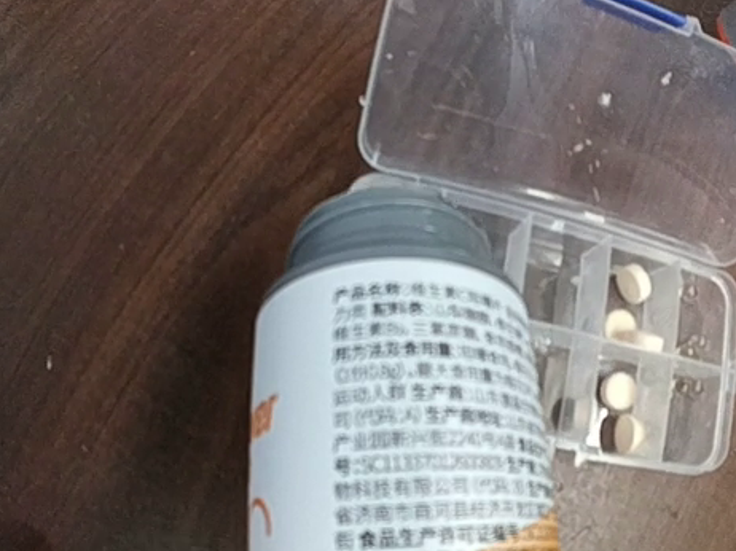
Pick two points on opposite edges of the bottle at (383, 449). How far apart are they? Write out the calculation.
Physical size ≈ 4.6 cm
Opposite edges: (250, 449), (548, 449)
Size in the image = 548 − 250 = 298 px
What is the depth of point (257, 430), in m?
0.080
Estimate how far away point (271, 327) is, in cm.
8.5
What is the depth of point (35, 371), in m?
0.139
